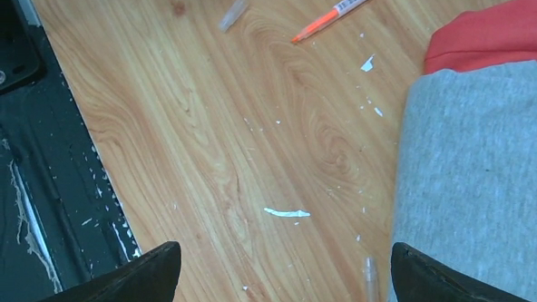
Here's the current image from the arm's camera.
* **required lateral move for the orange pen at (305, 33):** right
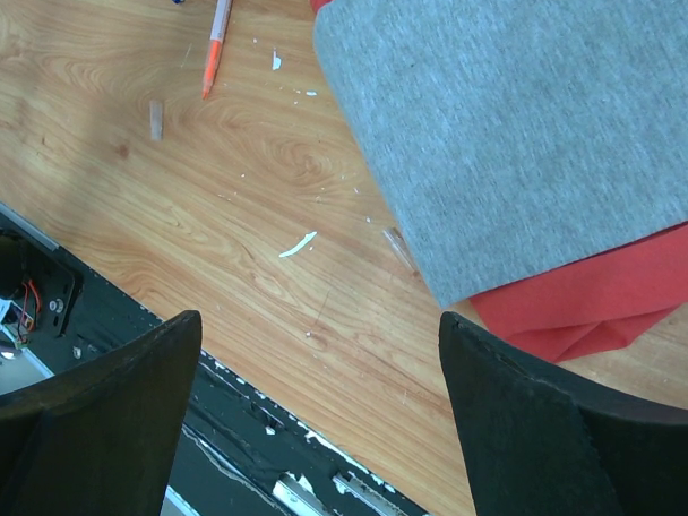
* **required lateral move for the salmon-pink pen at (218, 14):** left
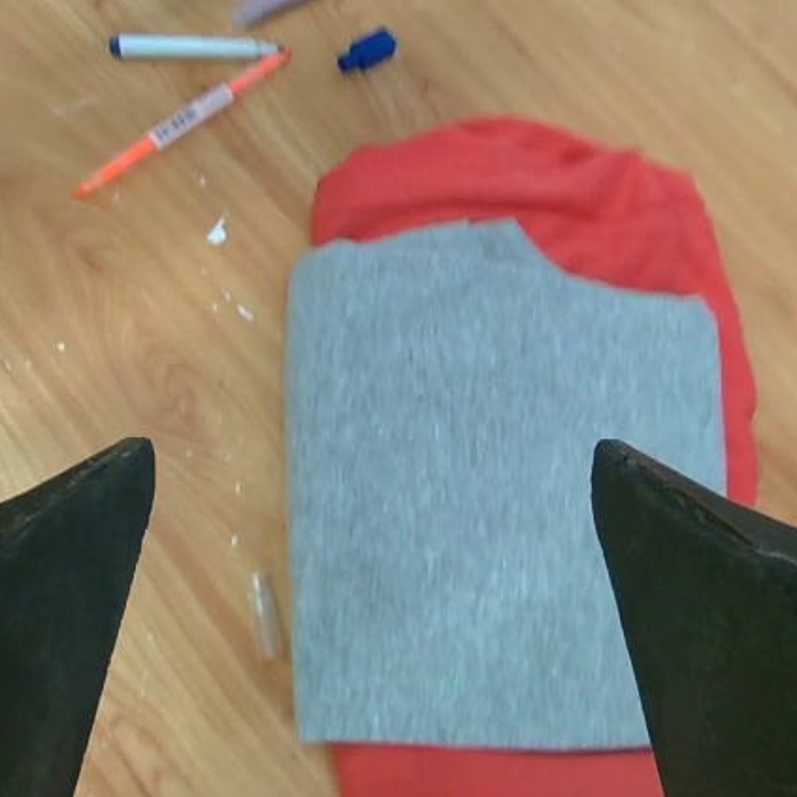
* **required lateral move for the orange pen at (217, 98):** left
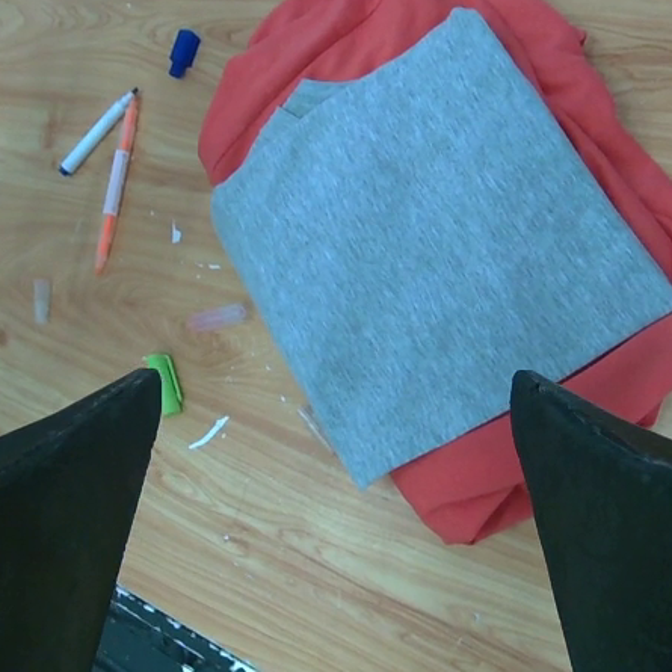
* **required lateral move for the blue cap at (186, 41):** left
